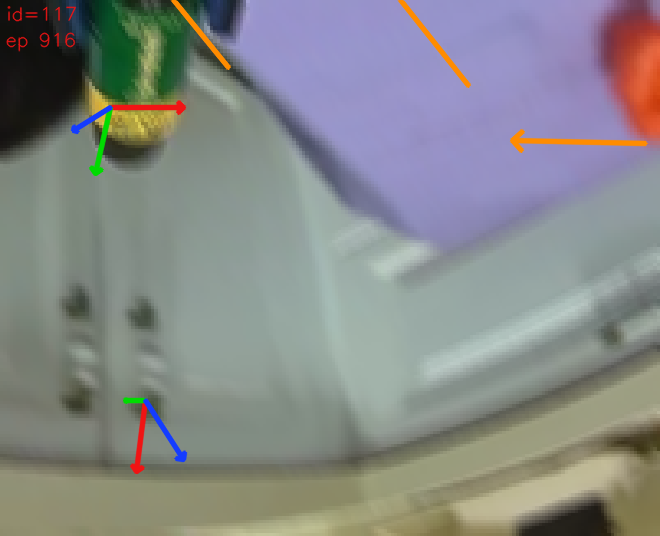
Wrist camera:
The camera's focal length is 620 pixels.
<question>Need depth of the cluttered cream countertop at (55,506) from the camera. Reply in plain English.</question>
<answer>I'd estimate 0.415 m.</answer>
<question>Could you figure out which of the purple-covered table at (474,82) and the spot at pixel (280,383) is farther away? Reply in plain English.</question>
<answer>The spot at pixel (280,383) lies farther out.</answer>
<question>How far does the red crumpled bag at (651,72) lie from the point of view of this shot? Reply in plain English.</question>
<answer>Roughly 0.260 m.</answer>
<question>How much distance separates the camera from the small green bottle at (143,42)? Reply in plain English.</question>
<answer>The depth is 0.105 m.</answer>
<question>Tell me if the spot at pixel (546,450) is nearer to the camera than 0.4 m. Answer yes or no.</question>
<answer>no</answer>
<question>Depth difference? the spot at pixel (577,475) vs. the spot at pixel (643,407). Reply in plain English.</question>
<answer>My estimate is 0.139 m.</answer>
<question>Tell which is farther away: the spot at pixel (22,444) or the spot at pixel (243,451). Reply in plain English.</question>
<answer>The farther one is the spot at pixel (243,451).</answer>
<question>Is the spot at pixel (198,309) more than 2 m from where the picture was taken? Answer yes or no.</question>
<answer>no</answer>
